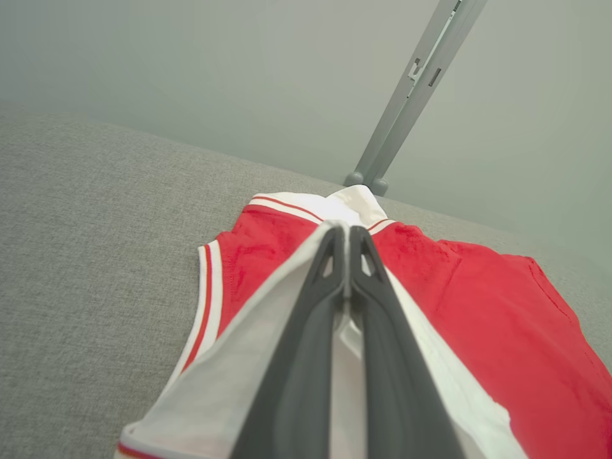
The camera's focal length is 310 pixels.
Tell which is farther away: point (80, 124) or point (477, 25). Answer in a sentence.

Of the two, point (80, 124) and point (477, 25), the farther is point (477, 25).

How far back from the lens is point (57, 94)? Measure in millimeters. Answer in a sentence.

In camera coordinates, point (57, 94) has a depth of 571 mm.

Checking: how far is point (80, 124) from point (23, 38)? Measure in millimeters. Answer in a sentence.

From point (80, 124) to point (23, 38) it is 350 mm.

